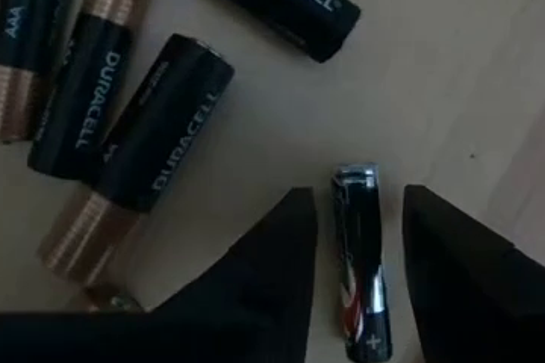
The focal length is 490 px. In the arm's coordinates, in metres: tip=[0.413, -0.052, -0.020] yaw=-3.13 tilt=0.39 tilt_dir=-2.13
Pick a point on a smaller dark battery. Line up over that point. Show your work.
Smaller dark battery: at (358, 224)
Where the gripper would land: (344, 206)
Error right in the image ≈ 0.001 m
Error up in the image ≈ -0.003 m
Image right, in the arm's axes = (cos(yaw), sin(yaw)) = (cos(-3.13), sin(-3.13)) = (-1.000, -0.012)
Image up, in the arm's axes = (-sin(yaw), cos(yaw)) = (0.012, -1.000)
Move = error right × image right + error up × image up = 0.001 × (-1.000, -0.012) + (-0.003) × (0.012, -1.000) = (-0.001, 0.003) m
Target = tip + move = (0.413, -0.052) + (-0.001, 0.003) = (0.412, -0.049) m
Length of the move = √((-0.001)² + 0.003²) = 0.003 m
Already lined up (within 0.02 m)? 0.003 < 0.02, so yes
